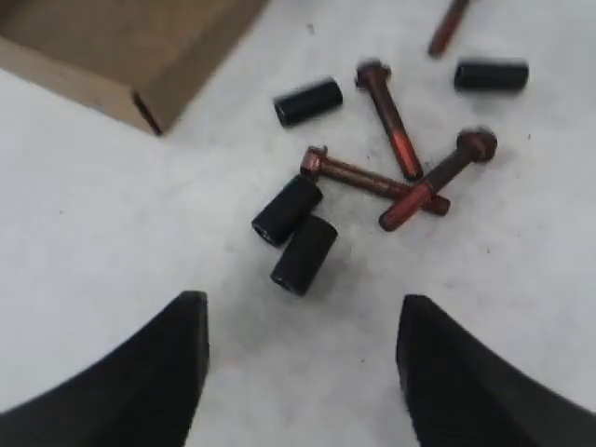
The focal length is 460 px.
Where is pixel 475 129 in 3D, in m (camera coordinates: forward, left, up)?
(0.226, -0.086, 0.036)

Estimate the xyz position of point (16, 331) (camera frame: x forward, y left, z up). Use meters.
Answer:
(0.218, 0.133, -0.060)

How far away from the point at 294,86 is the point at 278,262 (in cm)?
11.0

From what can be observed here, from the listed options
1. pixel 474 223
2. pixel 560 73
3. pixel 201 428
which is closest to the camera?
pixel 201 428

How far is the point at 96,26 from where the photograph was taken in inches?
11.43

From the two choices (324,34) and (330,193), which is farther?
(324,34)

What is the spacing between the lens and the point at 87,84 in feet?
0.780

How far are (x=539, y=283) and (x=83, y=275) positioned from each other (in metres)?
0.213

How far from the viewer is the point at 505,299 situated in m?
0.204

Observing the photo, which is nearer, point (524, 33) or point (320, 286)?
point (320, 286)

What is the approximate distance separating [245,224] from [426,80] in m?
0.129

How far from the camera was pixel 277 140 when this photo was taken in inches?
9.72

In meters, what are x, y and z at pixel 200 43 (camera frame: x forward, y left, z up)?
(0.243, 0.052, 0.084)

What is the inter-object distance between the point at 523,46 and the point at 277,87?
14.2 centimetres

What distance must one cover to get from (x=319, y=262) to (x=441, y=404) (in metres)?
0.103

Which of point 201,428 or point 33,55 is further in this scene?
point 33,55

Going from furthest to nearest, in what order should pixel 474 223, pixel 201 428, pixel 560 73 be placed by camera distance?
pixel 560 73
pixel 474 223
pixel 201 428

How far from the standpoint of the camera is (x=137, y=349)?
0.092 m

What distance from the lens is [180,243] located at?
227 mm

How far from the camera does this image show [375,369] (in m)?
0.196

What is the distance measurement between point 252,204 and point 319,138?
51 millimetres

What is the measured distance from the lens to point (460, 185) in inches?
8.98

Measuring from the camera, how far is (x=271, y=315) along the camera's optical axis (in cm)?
20.9
